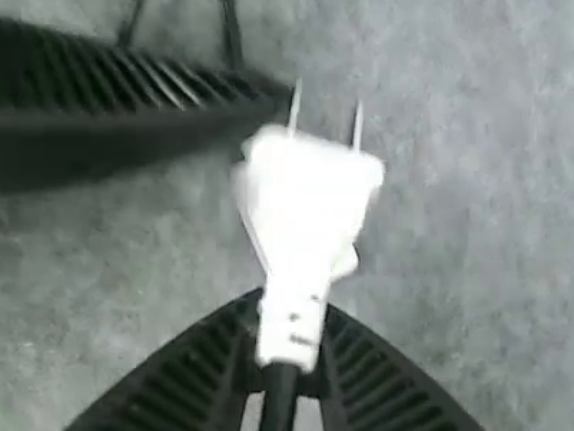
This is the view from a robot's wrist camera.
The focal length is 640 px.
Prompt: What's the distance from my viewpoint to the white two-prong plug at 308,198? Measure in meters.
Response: 0.136

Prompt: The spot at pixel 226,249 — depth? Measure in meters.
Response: 0.235

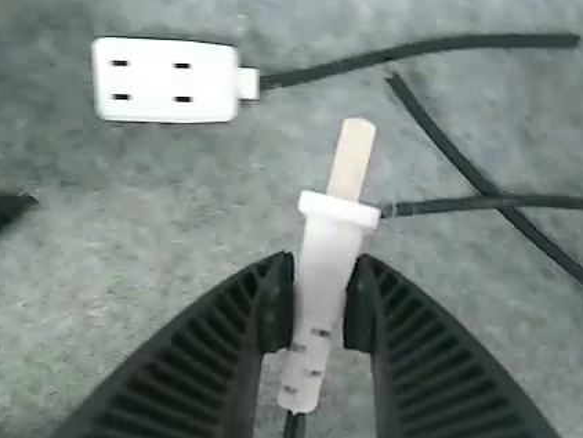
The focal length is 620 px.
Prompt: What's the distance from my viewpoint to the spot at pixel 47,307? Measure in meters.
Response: 0.273

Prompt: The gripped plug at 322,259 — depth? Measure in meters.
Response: 0.127

